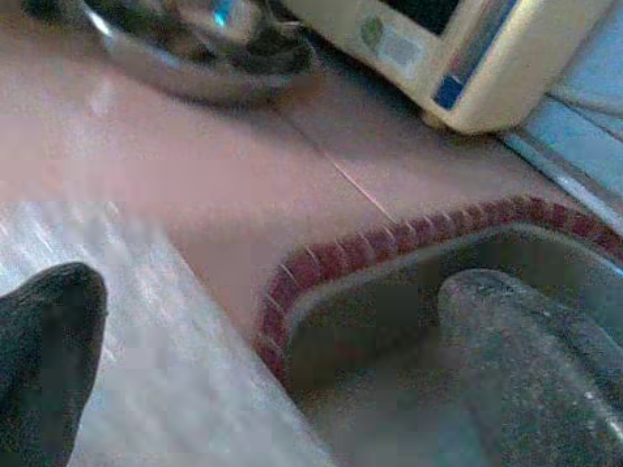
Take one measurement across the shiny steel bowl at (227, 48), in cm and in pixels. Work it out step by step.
Real size ≈ 15.8 cm
Edges: (84, 9), (311, 71)
Size in pixels = √((311 − 84)² + (71 − 9)²) = 235 px
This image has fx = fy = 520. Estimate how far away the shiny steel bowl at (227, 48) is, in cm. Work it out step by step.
Distance = focal length × real size / size in pixels = 520 × 15.8 / 235 = 35.0 cm
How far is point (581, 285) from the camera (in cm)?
37.2
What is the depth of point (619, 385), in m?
0.062
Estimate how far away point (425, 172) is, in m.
0.350
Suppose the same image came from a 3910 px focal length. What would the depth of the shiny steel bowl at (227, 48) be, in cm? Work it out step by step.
Distance = focal length × real size / size in pixels = 3910 × 15.8 / 235 = 262.9 cm
